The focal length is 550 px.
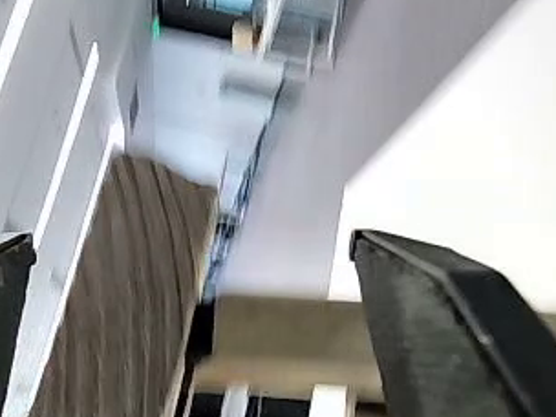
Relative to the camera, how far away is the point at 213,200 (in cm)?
12.1

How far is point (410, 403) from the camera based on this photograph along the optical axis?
0.08 m

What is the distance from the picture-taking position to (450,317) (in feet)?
0.23

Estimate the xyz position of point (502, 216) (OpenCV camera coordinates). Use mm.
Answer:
(167, 6, 450)

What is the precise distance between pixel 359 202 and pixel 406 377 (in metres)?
0.76

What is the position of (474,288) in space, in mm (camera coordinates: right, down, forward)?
(24, 10, 72)

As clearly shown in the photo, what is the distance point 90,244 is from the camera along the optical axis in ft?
0.37

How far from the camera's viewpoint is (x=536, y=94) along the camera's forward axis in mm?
442

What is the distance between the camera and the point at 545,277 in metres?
0.38

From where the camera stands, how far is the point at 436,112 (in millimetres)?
624

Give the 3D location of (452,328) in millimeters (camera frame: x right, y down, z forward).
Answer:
(21, 14, 70)

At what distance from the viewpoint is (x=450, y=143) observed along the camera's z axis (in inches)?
22.39

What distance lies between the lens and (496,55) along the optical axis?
517mm
